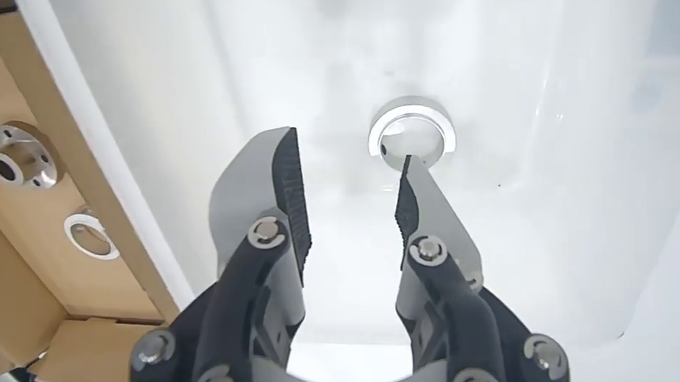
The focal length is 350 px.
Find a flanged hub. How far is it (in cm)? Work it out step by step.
Location: (23, 156)
Edges: (24, 186), (29, 124)
Size in the image = √((29 − 24)² + (186 − 124)²) = 62 px
True size ≈ 4.4 cm
Distance from the camera = focal length × true size ÷ size in the image = 350 × 4.4 ÷ 62 = 24.8 cm
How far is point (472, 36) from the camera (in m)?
0.174
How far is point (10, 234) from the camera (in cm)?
30.9
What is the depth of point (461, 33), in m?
0.174
